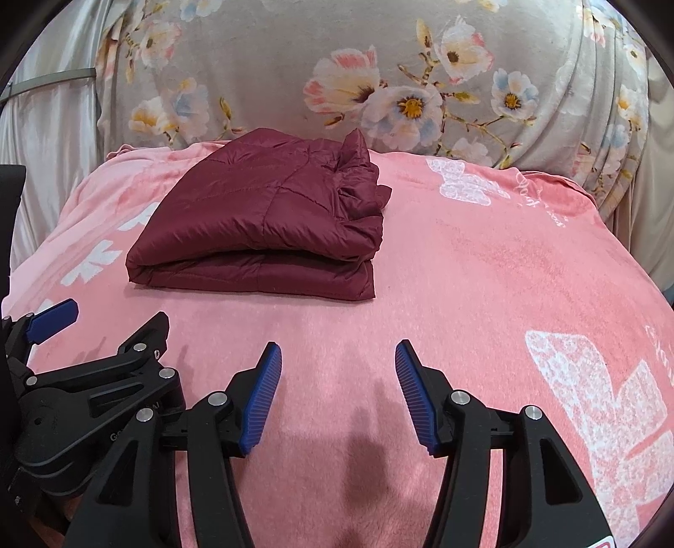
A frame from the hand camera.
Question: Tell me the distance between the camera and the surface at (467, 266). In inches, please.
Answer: 10.3 inches.

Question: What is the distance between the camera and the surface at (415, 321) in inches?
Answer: 7.7 inches.

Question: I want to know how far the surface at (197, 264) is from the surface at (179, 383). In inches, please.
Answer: 5.7 inches.

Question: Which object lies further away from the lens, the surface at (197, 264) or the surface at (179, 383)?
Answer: The surface at (197, 264).

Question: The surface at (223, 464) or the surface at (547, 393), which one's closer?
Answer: The surface at (223, 464).

